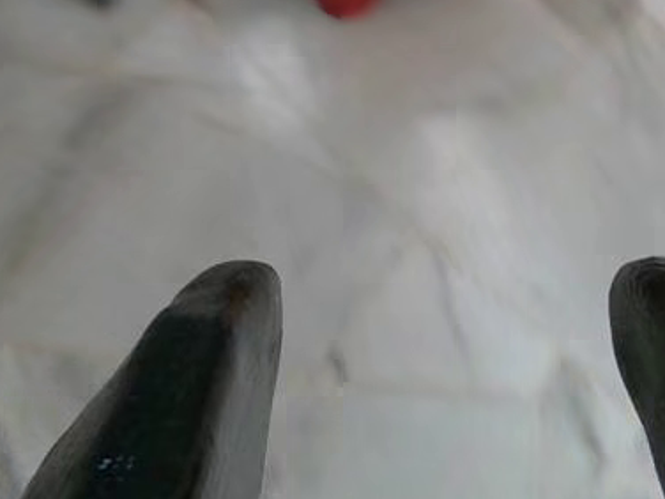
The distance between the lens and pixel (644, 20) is 899 millimeters.
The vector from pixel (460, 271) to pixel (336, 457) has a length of 247 millimeters.
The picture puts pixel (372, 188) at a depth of 828 millimeters.
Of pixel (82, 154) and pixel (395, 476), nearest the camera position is pixel (395, 476).
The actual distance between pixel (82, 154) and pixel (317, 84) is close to 288 millimeters.
